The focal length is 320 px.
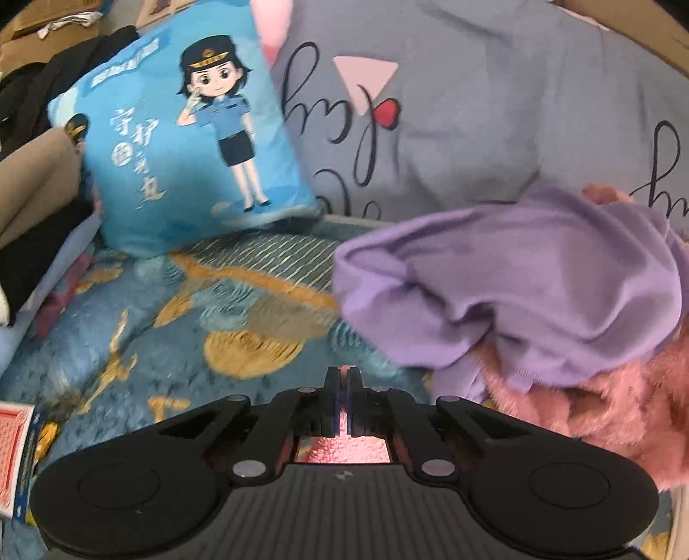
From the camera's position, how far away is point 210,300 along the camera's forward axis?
352mm

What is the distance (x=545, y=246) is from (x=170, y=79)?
49.1 centimetres

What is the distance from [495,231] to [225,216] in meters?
0.342

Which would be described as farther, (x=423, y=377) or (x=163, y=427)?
(x=423, y=377)

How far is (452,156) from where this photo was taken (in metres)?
0.394

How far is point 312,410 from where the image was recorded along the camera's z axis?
3.68 inches

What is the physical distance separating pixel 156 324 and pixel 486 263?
377mm

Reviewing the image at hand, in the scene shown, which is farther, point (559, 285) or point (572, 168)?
point (572, 168)

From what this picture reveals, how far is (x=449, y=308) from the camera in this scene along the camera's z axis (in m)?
0.237

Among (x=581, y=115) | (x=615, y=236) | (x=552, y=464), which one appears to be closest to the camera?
(x=552, y=464)

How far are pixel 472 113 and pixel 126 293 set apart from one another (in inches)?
21.11

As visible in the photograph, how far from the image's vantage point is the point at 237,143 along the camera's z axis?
1.238 ft

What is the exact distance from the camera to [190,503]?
0.043 metres

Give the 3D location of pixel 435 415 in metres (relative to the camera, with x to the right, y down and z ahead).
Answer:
(0.024, 0.031, 0.081)

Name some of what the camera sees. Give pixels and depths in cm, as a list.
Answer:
- purple cloth [517, 293]: 20.1 cm

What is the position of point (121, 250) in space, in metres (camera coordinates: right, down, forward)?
(-0.332, -0.075, 0.388)

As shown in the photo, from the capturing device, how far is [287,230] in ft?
1.623

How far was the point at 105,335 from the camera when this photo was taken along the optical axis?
0.323 m
